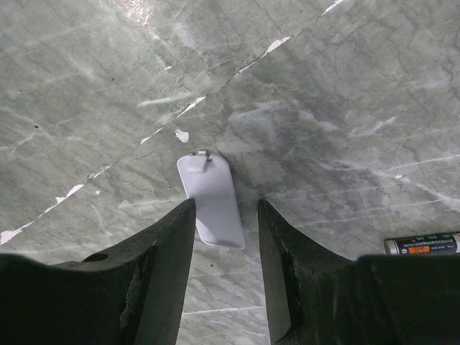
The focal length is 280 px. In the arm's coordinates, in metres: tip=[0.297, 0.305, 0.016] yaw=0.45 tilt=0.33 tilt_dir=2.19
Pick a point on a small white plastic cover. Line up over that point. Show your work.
Small white plastic cover: pixel (205, 174)
Going straight down, the gripper lands at: (225, 205)
Gap right in the image ~ -0.010 m
Gap up in the image ~ 0.019 m
Image right, in the arm's axes = (cos(yaw), sin(yaw)) = (cos(0.45), sin(0.45)) = (0.900, 0.435)
Image up, in the arm's axes = (-sin(yaw), cos(yaw)) = (-0.435, 0.900)
Move = gap right * image right + gap up * image up = -0.010 * (0.900, 0.435) + 0.019 * (-0.435, 0.900) = (-0.017, 0.013) m
New position = tip + move = (0.297, 0.305) + (-0.017, 0.013) = (0.280, 0.318) m
Length of the move = sqrt((-0.017)**2 + 0.013**2) = 0.021 m
Lined up before moving (within 0.02 m)? 0.021 >= 0.02, so no
